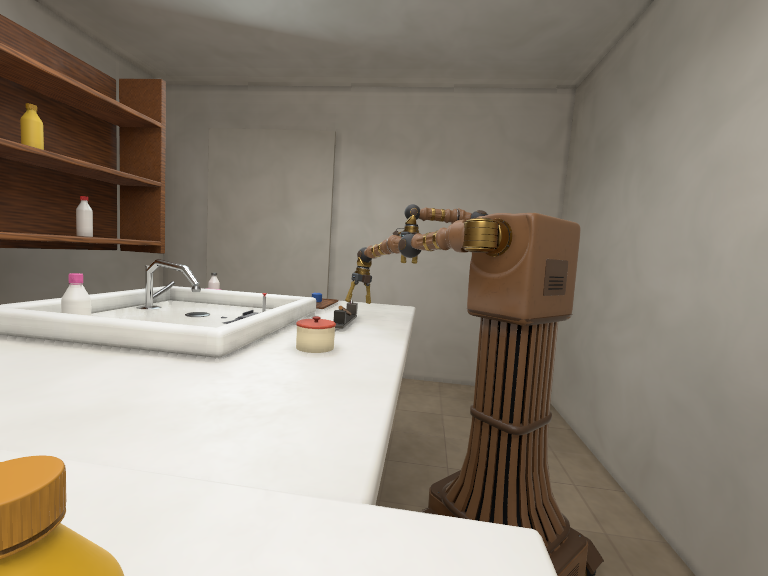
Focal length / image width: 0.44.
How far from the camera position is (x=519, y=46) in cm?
238.4

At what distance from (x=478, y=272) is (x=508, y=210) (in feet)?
6.79

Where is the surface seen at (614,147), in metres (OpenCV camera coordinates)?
(1.442, -0.879, 2.201)

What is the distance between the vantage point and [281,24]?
231.5cm

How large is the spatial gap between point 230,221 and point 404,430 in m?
2.43

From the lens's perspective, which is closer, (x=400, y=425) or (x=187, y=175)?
(x=400, y=425)

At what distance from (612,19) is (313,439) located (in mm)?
2778

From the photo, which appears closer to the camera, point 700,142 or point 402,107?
point 700,142

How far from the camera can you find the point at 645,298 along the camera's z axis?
1777 mm

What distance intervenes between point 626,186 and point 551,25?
1.09m

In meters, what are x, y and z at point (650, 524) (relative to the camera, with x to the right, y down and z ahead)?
(1.212, 1.076, 1.600)

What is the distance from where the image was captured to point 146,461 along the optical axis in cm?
46.5

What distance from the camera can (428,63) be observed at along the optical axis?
2.67 m

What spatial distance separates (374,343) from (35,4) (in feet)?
10.33

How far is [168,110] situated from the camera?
3.35m

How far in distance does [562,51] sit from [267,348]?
2.75 meters

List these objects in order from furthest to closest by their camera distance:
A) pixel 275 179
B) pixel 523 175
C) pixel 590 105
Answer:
pixel 275 179 → pixel 523 175 → pixel 590 105

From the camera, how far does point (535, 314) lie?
3.659 feet

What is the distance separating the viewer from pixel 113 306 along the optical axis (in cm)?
137.9

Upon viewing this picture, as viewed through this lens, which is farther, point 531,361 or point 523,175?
point 523,175

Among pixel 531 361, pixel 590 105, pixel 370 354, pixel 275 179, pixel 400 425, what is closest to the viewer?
pixel 370 354

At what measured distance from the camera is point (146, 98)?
2.24m

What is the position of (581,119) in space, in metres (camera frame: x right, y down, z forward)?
(1.538, -1.312, 2.740)
